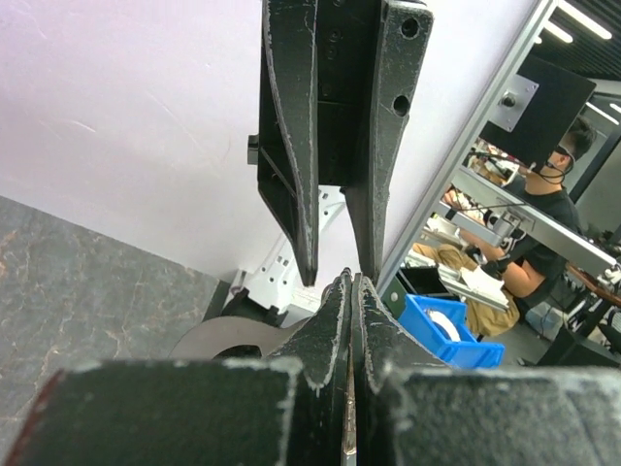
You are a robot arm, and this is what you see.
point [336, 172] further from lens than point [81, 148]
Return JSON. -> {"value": false}
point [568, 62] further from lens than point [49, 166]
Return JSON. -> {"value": true}
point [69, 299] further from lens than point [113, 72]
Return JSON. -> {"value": false}
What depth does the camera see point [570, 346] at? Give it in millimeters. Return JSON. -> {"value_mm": 2668}
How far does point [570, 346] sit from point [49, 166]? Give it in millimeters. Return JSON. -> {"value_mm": 3043}
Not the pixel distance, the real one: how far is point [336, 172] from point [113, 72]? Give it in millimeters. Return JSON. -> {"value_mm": 707}
